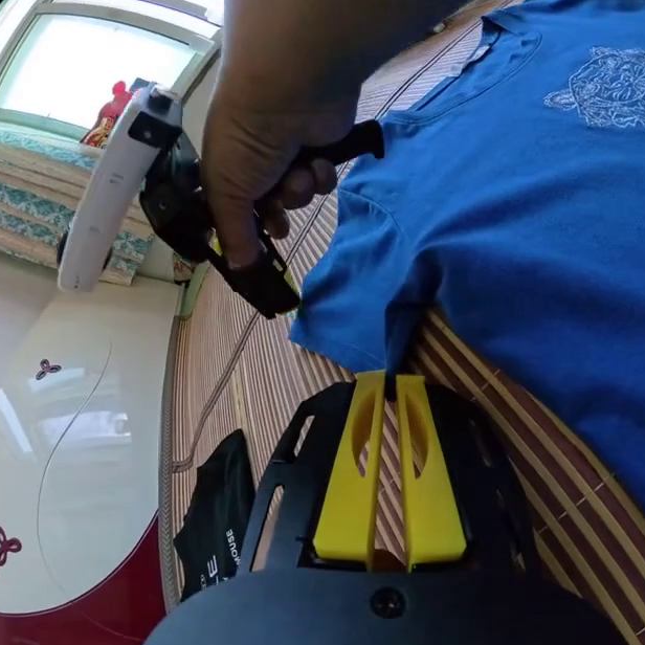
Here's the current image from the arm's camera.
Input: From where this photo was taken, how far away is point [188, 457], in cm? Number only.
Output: 111.9
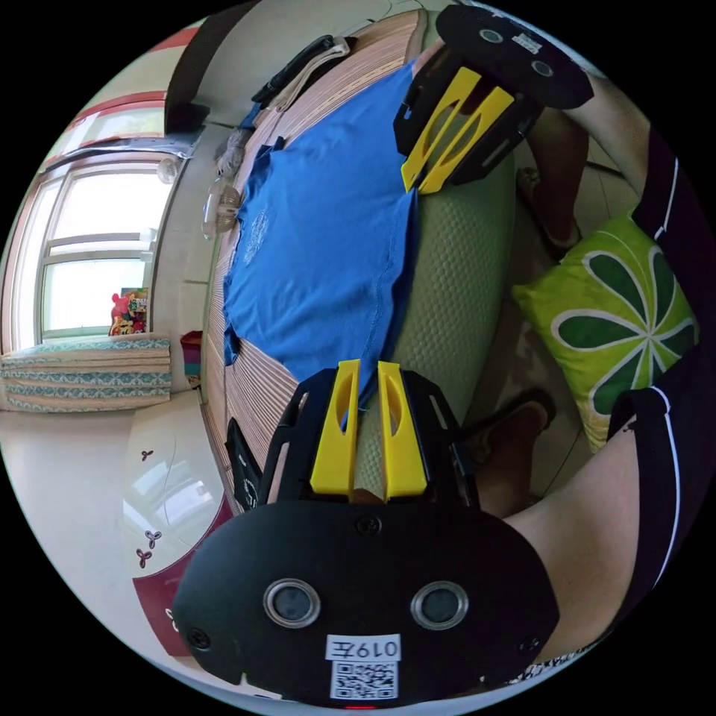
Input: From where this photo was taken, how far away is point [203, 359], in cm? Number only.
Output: 224.3
